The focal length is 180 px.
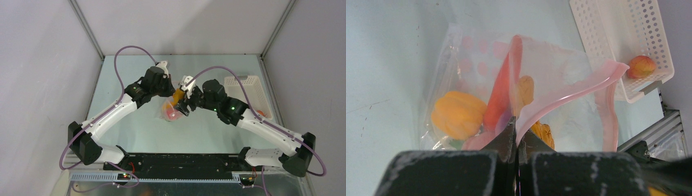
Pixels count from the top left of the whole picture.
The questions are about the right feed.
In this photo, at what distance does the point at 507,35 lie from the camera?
1.236 ft

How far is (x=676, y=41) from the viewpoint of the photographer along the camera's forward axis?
1.806 ft

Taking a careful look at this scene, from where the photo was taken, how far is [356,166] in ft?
0.91

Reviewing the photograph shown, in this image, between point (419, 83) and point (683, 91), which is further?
point (683, 91)

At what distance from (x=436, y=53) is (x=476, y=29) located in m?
0.09

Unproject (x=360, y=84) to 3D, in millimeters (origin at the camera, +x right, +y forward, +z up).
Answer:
(-256, 279, 22)

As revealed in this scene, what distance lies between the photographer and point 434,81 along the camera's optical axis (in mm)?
321

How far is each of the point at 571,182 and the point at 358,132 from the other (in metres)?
0.37

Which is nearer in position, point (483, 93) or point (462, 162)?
point (462, 162)

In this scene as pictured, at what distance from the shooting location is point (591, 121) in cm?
46.4

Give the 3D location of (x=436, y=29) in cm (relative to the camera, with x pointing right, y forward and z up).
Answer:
(-15.6, 32.3, 12.7)

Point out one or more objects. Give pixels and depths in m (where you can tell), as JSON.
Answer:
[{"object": "orange pepper", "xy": [458, 114], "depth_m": 0.302}, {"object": "clear zip-top bag", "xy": [558, 73]}]

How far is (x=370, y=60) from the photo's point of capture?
28.4 cm

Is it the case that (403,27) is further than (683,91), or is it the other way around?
(683,91)

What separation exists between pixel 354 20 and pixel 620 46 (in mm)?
602

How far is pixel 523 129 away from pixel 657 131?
654 mm

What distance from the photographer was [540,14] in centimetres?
40.9

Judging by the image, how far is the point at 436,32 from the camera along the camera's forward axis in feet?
1.06
